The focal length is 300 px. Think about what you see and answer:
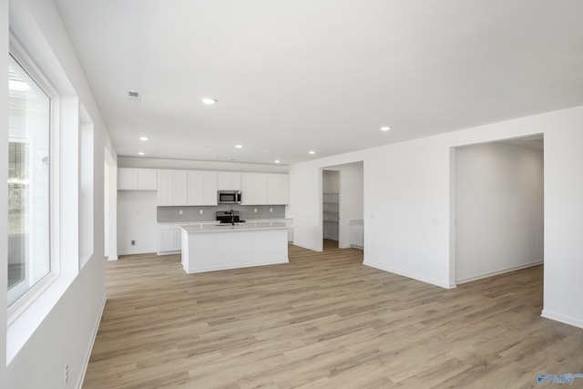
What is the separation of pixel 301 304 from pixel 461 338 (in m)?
1.90

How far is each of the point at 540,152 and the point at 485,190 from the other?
2124mm

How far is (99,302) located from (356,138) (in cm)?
448

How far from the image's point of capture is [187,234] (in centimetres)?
598

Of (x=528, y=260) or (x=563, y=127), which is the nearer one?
(x=563, y=127)

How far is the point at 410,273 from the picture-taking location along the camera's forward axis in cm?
550

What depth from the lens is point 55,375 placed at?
66.3 inches

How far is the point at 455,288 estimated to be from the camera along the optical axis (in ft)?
15.8

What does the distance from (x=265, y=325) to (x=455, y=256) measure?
3410 mm

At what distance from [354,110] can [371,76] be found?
105 cm

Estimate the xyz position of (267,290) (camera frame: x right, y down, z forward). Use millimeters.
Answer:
(-382, 1513, 4766)

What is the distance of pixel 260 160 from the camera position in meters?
8.65

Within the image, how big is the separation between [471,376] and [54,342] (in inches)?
116

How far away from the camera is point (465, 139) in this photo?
4.60m

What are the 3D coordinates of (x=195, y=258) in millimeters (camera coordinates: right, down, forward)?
(-1885, 1251, 5910)

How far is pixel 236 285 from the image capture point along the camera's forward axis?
197 inches

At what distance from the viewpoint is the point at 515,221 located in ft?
19.5

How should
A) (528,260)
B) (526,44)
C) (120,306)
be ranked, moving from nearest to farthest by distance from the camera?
1. (526,44)
2. (120,306)
3. (528,260)

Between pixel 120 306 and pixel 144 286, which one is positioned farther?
pixel 144 286

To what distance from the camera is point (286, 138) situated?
5301mm

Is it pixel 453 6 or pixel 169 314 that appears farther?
pixel 169 314

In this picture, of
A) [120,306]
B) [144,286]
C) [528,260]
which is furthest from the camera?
[528,260]

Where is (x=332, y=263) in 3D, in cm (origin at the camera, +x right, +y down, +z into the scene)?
(91, 153, 665)
